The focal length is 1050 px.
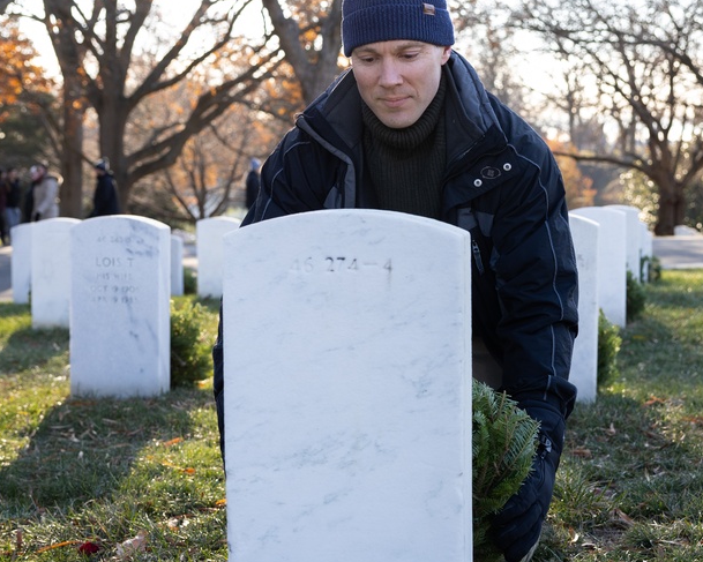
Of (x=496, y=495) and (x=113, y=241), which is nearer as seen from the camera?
(x=496, y=495)

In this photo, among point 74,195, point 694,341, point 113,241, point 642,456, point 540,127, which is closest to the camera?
point 642,456

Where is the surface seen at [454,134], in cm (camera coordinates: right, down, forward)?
(33, -46, 331)

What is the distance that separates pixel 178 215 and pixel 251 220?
39.7 metres

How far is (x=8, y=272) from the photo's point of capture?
795 inches

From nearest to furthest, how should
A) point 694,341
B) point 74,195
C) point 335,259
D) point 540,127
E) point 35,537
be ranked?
point 335,259
point 35,537
point 694,341
point 74,195
point 540,127

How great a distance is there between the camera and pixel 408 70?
3.18m

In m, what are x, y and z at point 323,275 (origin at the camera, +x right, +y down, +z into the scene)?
(-0.07, -0.02, 2.69)

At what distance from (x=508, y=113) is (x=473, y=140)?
0.97ft

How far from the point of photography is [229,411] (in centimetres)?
275

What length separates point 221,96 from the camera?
896 inches

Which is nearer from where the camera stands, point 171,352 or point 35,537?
point 35,537

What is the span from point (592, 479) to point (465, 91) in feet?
8.07

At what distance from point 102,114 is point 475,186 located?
66.1 ft

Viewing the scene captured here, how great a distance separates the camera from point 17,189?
30.3m

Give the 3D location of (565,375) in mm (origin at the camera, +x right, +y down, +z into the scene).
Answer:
(721, 319, 3522)

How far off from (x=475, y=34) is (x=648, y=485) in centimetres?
1886

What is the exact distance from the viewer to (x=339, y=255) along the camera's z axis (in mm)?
2684

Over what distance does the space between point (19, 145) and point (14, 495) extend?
37352 mm

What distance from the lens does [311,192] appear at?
3415mm

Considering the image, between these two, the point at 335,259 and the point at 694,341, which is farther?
the point at 694,341

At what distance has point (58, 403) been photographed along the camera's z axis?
718 cm

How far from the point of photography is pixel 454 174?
3311 mm
